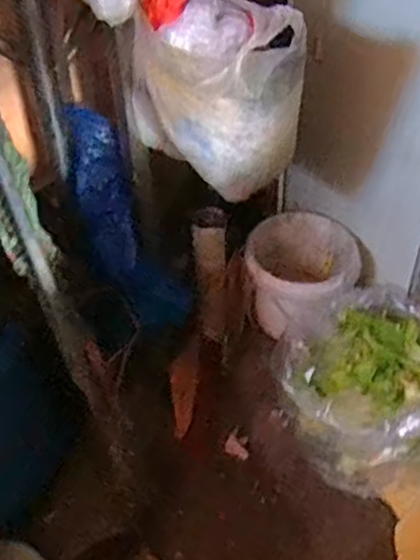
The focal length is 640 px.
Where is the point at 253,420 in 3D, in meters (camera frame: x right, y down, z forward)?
(0.099, 0.321, 1.496)

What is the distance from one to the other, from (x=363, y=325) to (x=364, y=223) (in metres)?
0.285

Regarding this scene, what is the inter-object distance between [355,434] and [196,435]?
0.416m

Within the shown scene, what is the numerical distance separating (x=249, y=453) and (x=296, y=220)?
0.597 meters

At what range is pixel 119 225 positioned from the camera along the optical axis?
1.268m

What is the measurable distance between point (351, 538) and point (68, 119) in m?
0.978

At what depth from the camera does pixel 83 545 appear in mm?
1258

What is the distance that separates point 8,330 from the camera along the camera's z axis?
110.5 centimetres

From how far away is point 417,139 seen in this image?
132.1 centimetres

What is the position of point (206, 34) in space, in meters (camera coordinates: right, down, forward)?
(-0.005, -0.352, 0.895)

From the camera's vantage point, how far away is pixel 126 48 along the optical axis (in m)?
1.035

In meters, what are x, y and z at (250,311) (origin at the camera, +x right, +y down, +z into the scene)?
(0.099, 0.075, 1.568)

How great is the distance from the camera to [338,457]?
132.0 centimetres

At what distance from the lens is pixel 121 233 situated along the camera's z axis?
1283mm

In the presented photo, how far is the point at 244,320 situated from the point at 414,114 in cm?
61.6

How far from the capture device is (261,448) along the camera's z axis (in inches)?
57.57

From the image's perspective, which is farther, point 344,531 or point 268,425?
point 268,425

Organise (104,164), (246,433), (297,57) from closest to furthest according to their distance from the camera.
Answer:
(297,57)
(104,164)
(246,433)

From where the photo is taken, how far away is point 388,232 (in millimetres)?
1502

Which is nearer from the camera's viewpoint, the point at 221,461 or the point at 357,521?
the point at 357,521

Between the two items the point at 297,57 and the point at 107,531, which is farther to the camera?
the point at 107,531

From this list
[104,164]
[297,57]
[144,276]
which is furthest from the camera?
[144,276]

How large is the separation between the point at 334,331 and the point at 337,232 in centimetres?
31.8
